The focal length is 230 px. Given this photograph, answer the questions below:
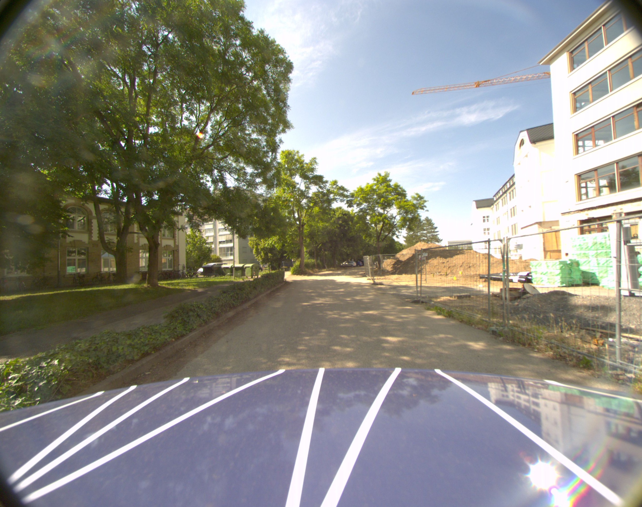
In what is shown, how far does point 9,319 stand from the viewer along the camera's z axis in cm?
666

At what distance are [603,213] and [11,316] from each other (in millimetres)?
35205

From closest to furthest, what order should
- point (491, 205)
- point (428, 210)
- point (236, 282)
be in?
point (236, 282)
point (428, 210)
point (491, 205)

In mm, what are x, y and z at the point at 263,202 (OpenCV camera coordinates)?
(-3072, -2826, 11853)

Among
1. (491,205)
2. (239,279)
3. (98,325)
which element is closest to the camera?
(98,325)

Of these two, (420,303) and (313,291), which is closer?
(420,303)

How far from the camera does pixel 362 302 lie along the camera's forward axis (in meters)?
9.49

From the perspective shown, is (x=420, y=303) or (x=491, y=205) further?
(x=491, y=205)

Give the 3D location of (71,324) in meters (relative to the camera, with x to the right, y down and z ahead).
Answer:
(-6.86, 1.88, 6.17)

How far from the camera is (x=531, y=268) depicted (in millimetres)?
12612

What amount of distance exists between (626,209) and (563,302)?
20.5 meters

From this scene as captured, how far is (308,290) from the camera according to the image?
44.8 ft

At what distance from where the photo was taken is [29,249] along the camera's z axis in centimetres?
881

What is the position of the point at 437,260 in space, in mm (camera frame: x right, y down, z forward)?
(11180, 470, 21980)

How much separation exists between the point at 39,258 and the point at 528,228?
50193 millimetres

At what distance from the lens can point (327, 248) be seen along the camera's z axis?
117 ft

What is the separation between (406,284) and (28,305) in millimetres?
18420

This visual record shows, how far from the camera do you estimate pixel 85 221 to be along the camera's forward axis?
64.2ft

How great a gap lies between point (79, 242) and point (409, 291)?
1024 inches

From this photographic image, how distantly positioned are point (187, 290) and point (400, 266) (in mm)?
21830

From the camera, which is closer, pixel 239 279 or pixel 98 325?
pixel 98 325

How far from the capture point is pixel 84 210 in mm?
19245

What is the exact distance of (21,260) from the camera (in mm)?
8425
